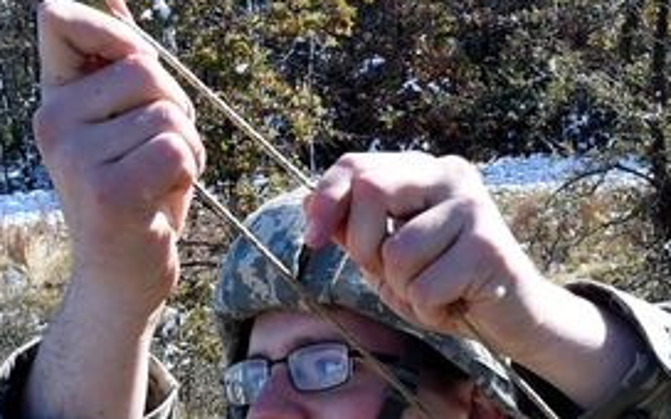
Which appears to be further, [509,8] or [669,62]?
[509,8]

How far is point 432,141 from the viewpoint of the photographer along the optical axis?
25084mm

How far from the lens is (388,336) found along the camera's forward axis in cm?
206

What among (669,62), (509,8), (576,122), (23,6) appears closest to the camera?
(669,62)

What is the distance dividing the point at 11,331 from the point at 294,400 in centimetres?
1185

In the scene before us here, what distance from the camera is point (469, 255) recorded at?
1383 millimetres

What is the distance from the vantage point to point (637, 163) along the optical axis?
32.4ft

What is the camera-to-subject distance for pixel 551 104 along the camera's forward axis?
9755mm

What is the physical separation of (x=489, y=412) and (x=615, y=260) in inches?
329

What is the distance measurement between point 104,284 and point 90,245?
0.05 metres

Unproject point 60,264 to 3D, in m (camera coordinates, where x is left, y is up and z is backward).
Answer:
(3.62, -0.74, -18.49)

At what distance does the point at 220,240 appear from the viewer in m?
10.2

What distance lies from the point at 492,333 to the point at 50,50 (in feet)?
1.78

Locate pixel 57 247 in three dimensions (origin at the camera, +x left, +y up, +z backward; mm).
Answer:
(3866, -544, -19570)

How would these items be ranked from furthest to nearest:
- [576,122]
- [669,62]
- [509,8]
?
[509,8] > [576,122] > [669,62]

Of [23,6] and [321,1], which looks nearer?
[321,1]

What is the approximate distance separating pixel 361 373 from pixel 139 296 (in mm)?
612

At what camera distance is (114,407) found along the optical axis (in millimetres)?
1512

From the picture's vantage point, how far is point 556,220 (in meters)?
9.95

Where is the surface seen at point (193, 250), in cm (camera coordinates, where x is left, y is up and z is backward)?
(107, -31, -1051)

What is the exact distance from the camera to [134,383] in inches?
59.6

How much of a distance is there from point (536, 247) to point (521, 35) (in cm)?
227

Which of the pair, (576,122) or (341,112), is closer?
(576,122)
